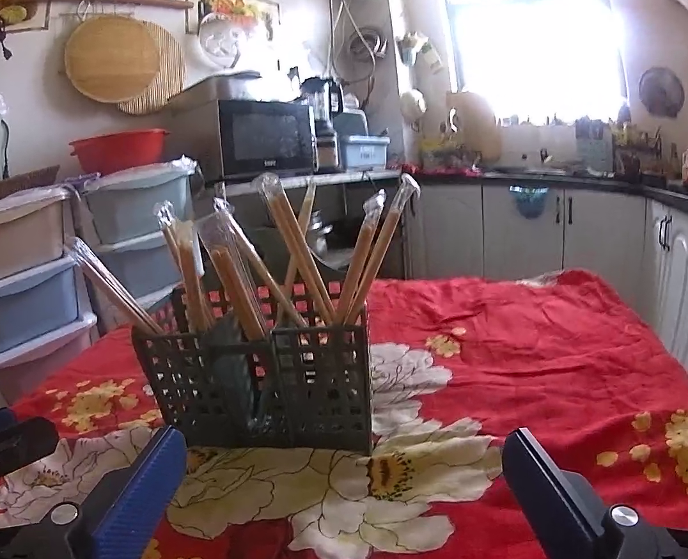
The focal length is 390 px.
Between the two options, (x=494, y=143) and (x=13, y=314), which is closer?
(x=13, y=314)

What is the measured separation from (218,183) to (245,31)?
3.191 ft

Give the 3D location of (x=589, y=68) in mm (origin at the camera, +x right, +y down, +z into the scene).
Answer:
(1487, -1353, 1809)

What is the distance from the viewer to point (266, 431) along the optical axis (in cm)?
28.0

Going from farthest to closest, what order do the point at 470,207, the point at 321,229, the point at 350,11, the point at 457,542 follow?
the point at 350,11 → the point at 470,207 → the point at 321,229 → the point at 457,542

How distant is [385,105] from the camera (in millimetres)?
2229

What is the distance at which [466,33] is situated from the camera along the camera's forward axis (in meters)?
2.201

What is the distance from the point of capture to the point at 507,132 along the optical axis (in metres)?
2.181

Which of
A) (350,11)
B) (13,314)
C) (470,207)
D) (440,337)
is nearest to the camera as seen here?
(440,337)

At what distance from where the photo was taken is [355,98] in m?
2.162

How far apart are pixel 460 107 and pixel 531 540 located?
8.136ft

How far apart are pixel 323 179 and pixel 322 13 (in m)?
1.299

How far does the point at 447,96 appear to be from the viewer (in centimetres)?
228.1

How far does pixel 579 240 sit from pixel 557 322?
145.8cm

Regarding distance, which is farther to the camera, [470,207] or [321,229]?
[470,207]

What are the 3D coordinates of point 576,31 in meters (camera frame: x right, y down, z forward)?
(1.436, -1.616, 1.784)

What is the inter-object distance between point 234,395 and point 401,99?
2.292 meters

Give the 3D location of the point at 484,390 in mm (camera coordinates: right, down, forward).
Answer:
(127, 97, 325)

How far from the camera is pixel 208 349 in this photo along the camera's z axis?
0.859 ft

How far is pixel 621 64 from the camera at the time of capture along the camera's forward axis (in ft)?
5.480

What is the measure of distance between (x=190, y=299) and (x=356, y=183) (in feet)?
6.726

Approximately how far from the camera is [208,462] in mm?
260

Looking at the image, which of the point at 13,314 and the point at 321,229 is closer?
the point at 13,314
